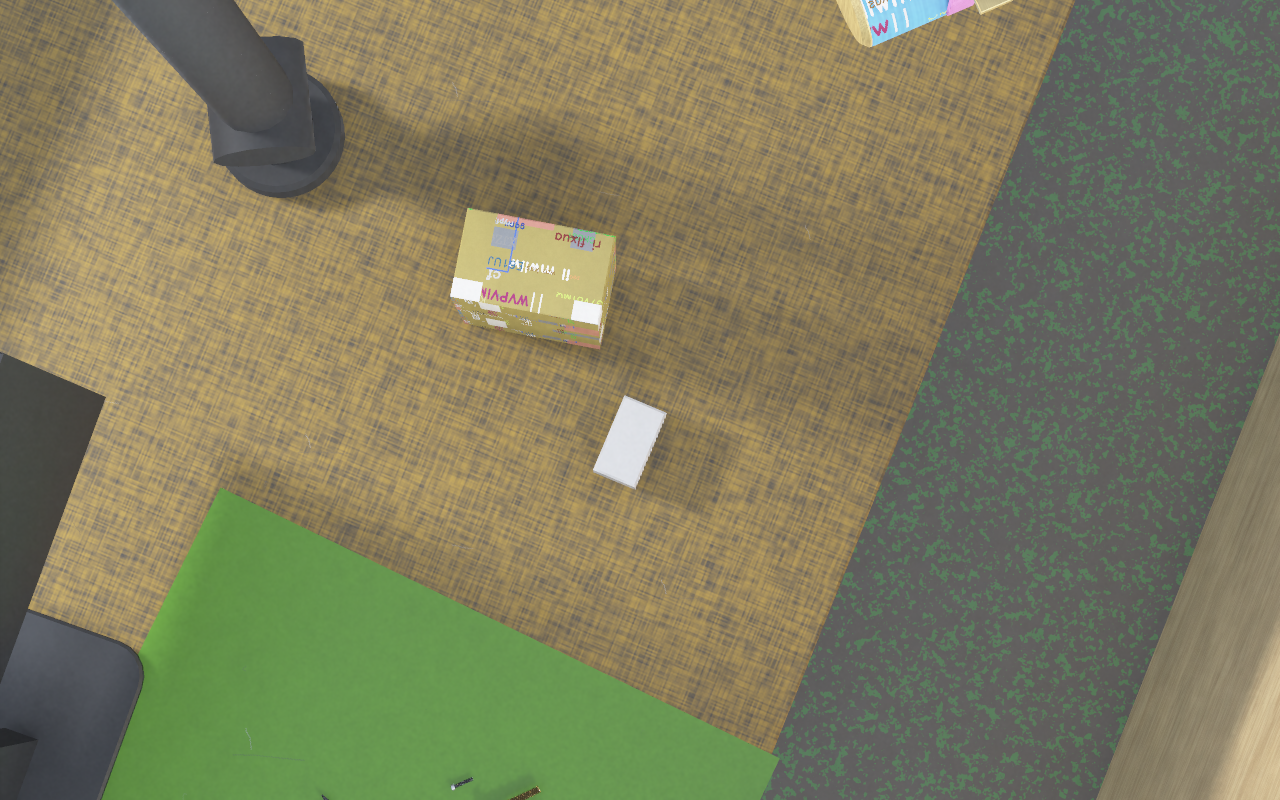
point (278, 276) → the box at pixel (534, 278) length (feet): 0.8
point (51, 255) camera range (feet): 6.8
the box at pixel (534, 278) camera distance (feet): 6.2
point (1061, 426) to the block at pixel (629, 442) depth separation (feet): 2.4
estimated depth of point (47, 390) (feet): 5.9
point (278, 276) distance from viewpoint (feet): 6.8
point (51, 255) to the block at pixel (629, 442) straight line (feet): 1.4
